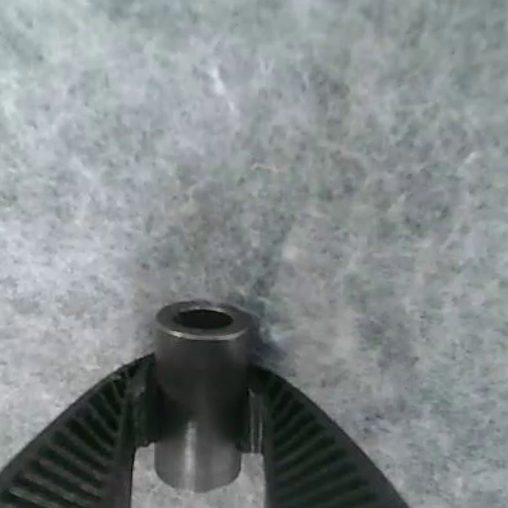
(1) Measure the width of the upright sleeve from the image. (in cm) Format: JSON
Solution: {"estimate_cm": 1.7}
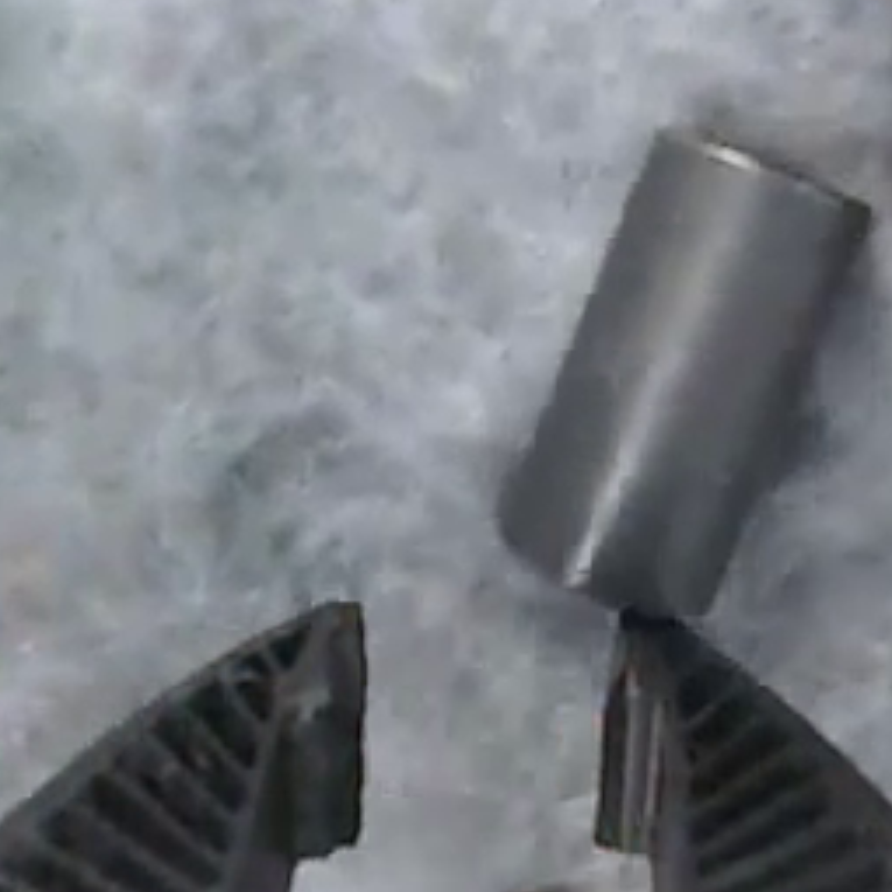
(2) Measure the width of the sleeve from the image. (in cm) Format: JSON
Solution: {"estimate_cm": 2.0}
